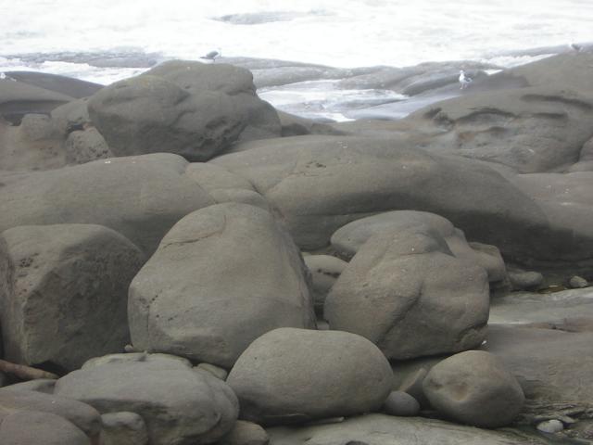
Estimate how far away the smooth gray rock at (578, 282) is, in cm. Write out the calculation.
Edges: (568, 282), (588, 282)
Real span ≈ 15.9 cm
Span in pixels = 588 - 568 = 20 px
Focal length ≈ 1850 px
Depth = focal length × real span / span in pixels = 1850 × 15.9 / 20 = 1470.8 cm
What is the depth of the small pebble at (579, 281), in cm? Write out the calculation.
Edges: (568, 282), (588, 282)
Real span ≈ 15.9 cm
Span in pixels = 588 - 568 = 20 px
Depth = focal length × real span / span in pixels = 1850 × 15.9 / 20 = 1470.8 cm
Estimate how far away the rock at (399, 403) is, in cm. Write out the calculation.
Edges: (382, 407), (420, 407)
Real span ≈ 21.6 cm
Span in pixels = 420 - 382 = 38 px
Depth = focal length × real span / span in pixels = 1850 × 21.6 / 38 = 1051.6 cm
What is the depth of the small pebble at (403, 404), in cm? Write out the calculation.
Edges: (382, 407), (420, 407)
Real span ≈ 21.6 cm
Span in pixels = 420 - 382 = 38 px
Depth = focal length × real span / span in pixels = 1850 × 21.6 / 38 = 1051.6 cm
